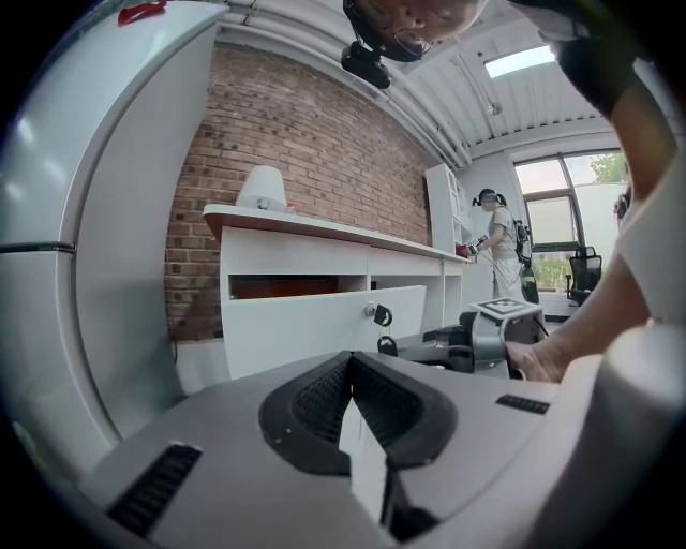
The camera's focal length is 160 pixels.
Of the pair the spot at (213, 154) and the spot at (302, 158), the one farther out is the spot at (302, 158).
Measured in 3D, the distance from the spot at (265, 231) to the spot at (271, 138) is 876 millimetres.
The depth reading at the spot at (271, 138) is 720 millimetres.
